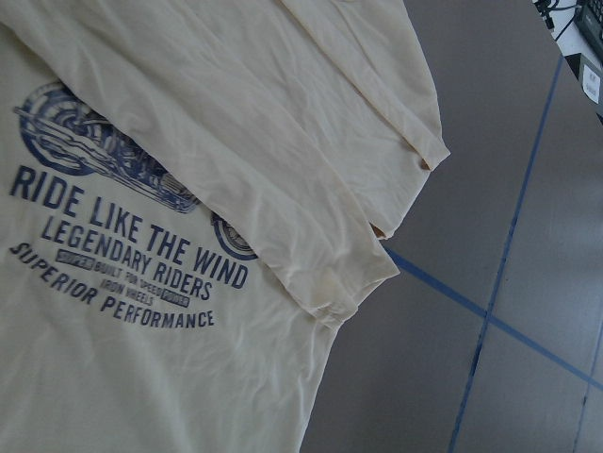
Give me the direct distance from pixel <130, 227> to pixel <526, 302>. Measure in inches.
21 in

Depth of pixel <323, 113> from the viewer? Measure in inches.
Roughly 14 in from the viewpoint.

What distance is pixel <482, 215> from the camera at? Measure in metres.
It's 0.52 m away.

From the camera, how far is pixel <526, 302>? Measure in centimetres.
I'd estimate 61 cm.

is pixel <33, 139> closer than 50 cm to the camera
yes

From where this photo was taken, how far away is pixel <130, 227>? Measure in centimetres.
27 cm, roughly.

